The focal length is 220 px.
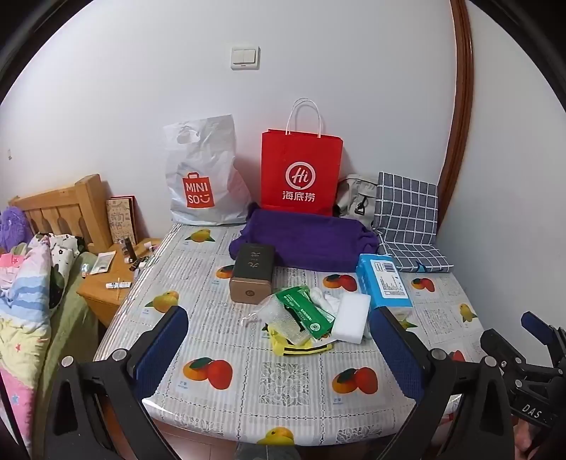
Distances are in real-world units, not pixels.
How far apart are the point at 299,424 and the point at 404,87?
933mm

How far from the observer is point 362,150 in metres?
0.653

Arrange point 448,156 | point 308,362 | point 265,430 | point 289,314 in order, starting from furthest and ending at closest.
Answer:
point 448,156 → point 289,314 → point 308,362 → point 265,430

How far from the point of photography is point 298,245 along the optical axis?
23.04 inches

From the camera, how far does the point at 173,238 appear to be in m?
0.572

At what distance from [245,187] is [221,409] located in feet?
1.850

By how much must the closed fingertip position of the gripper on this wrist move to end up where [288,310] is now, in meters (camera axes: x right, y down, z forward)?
(0.018, 0.082, 0.255)

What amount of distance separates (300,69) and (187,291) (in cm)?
69.4

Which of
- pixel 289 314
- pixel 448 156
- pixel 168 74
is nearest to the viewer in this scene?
pixel 289 314

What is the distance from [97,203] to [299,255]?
86.3 centimetres

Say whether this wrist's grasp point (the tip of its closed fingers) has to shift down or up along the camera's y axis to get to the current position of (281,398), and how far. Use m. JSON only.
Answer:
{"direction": "down", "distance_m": 0.197}

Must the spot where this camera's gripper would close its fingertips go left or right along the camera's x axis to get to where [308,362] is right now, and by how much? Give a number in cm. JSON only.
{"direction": "right", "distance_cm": 5.0}

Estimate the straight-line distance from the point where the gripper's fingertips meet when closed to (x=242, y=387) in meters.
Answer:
0.245

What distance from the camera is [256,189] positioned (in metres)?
0.746

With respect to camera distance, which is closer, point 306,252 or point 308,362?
point 308,362

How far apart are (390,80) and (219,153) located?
611 millimetres

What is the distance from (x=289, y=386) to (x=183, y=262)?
14.81 inches

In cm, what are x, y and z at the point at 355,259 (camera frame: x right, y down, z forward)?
(18.1, 3.2, 49.7)

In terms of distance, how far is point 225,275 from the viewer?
1.579 ft

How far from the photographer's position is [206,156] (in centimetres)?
48.5

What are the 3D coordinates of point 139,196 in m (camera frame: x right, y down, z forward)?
(-0.579, -0.206, 0.753)

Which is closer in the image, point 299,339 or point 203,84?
point 299,339

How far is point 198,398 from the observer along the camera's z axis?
25.6cm

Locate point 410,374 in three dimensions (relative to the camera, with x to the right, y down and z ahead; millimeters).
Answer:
(51, 50, 63)

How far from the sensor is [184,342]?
33.3 centimetres

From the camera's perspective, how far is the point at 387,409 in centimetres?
24.6

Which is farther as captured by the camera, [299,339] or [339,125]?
[339,125]
